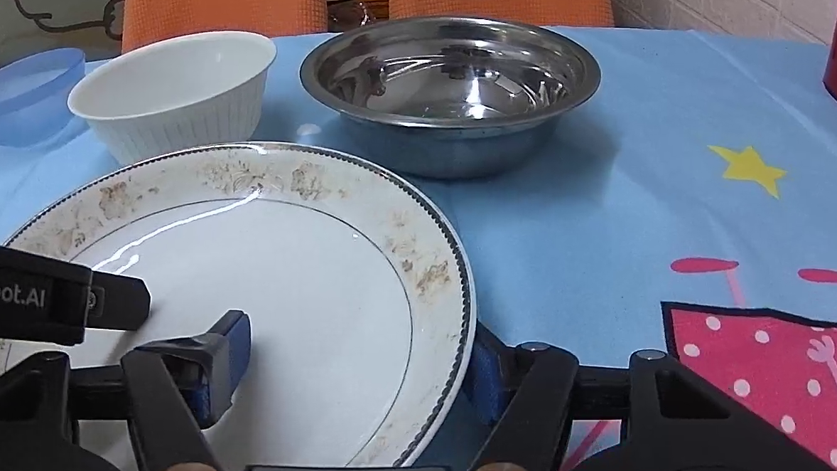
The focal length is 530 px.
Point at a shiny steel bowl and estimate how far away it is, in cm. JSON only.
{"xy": [433, 96], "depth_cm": 27.4}
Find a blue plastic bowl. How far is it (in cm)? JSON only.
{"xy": [15, 106], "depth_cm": 27.7}
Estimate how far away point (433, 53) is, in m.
0.282
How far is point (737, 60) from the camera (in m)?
0.337
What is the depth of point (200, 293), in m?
0.165
